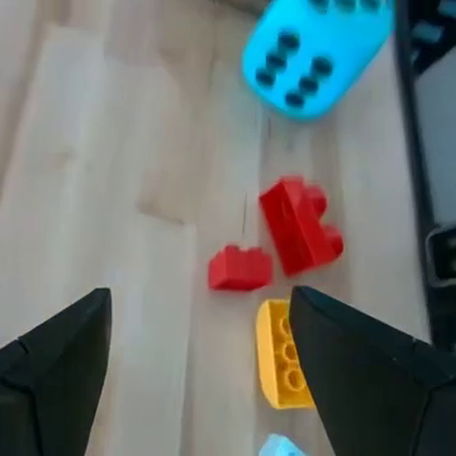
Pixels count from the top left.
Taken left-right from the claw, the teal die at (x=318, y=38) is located 9.0 cm to the right.
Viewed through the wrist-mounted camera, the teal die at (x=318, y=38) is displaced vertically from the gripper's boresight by 8.4 cm up.
